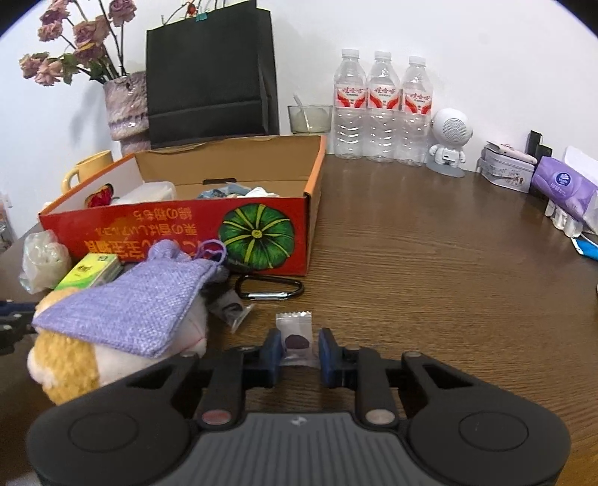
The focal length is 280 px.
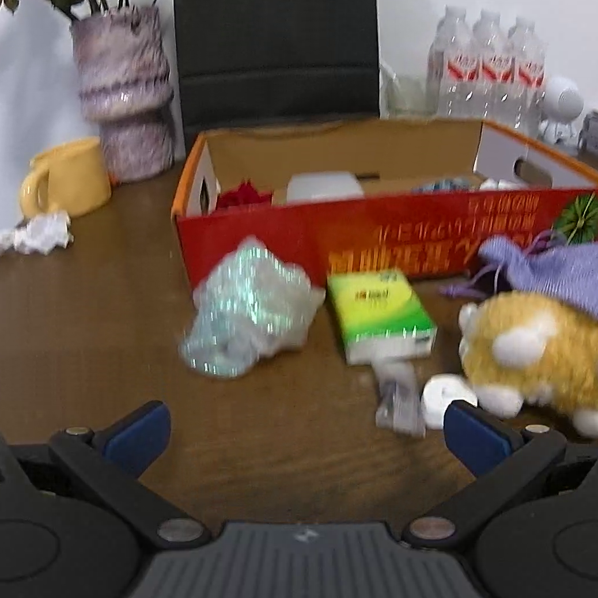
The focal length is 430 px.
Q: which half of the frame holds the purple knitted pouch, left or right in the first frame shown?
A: left
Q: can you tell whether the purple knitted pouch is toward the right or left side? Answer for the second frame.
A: right
